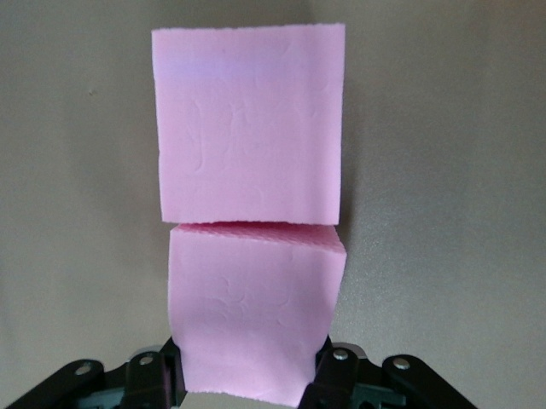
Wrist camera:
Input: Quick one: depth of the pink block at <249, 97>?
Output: 4.0 inches
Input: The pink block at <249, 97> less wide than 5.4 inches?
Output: Yes
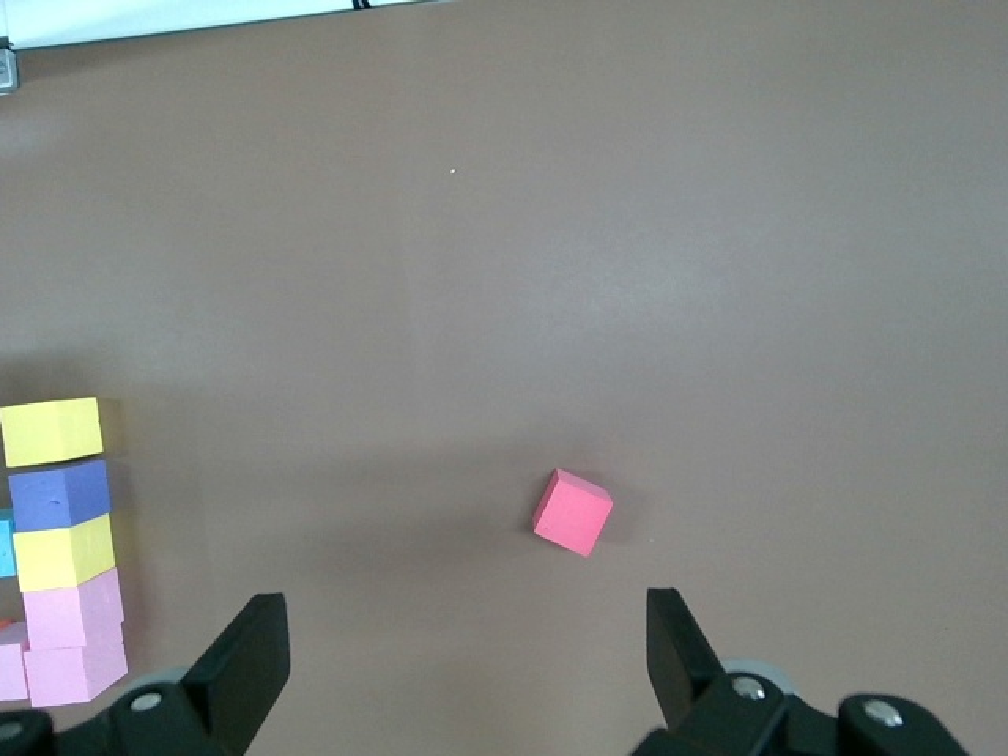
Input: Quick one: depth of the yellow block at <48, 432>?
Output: 24.1 inches
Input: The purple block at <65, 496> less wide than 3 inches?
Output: Yes
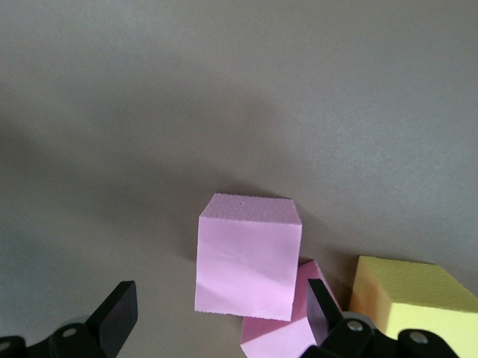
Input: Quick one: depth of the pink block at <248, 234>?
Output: 6.5 inches
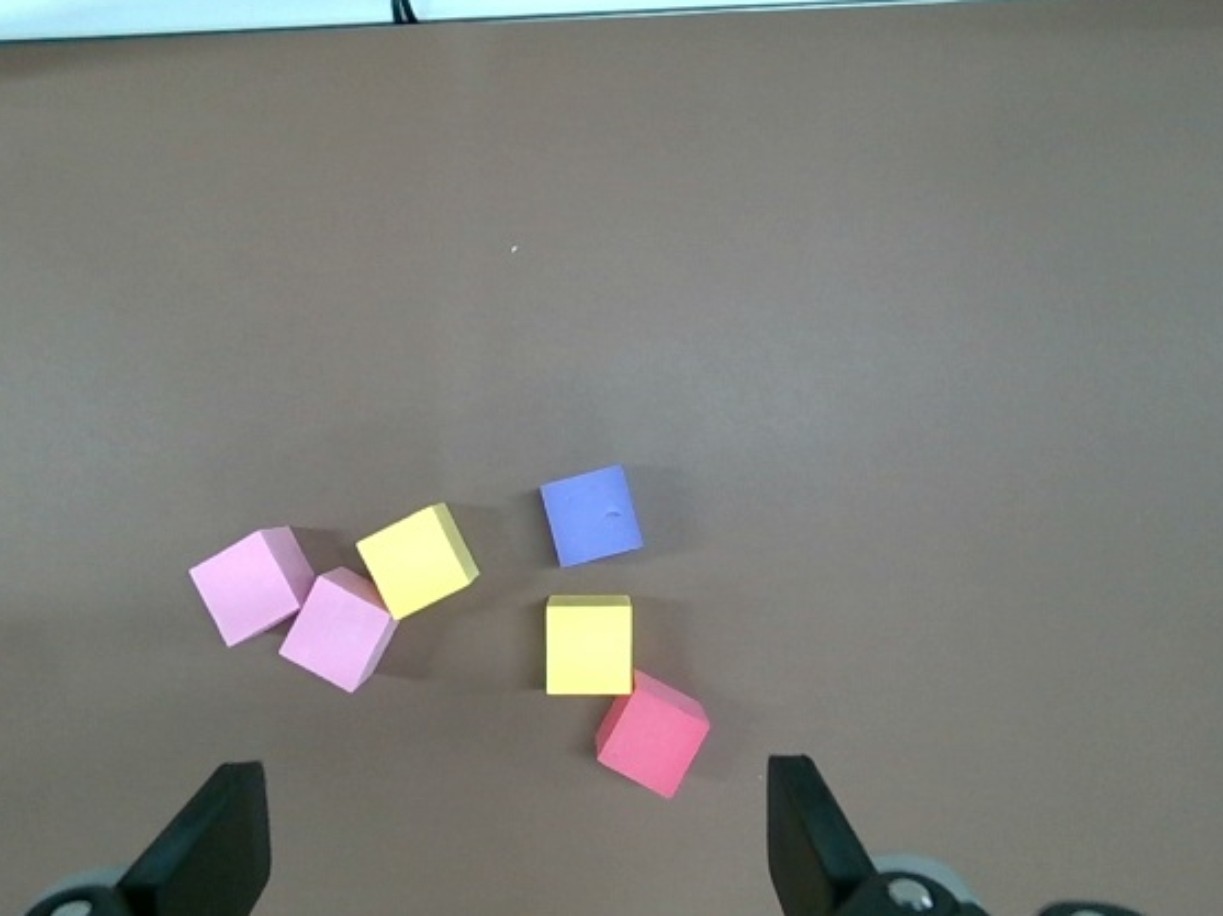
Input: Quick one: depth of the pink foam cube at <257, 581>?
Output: 23.6 inches
